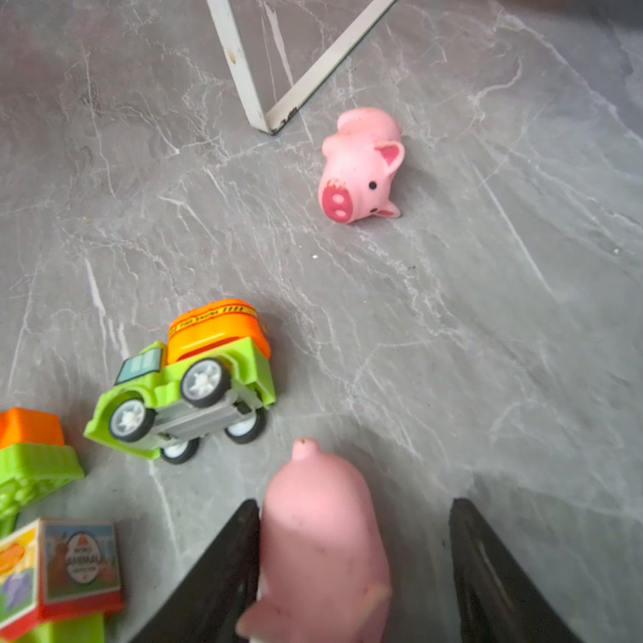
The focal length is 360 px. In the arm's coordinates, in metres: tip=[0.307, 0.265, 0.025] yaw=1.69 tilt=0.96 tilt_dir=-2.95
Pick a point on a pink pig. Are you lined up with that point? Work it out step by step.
Pink pig: pixel (321, 535)
Where the gripper would land if lowered vertically: (358, 519)
Offset right in the image ≈ -0.007 m
Offset up in the image ≈ -0.003 m
Image right, in the arm's axes = (cos(yaw), sin(yaw)) = (cos(1.69), sin(1.69)) = (-0.119, 0.993)
Image up, in the arm's axes = (-sin(yaw), cos(yaw)) = (-0.993, -0.119)
Move = offset right × image right + offset up × image up = -0.007 × (-0.119, 0.993) + (-0.003) × (-0.993, -0.119) = (0.004, -0.007) m
New position = tip + move = (0.307, 0.265) + (0.004, -0.007) = (0.311, 0.258) m
Length of the move = √(0.004² + (-0.007)²) = 0.008 m
Lined up (within 0.02 m)? 0.008 < 0.02, so yes
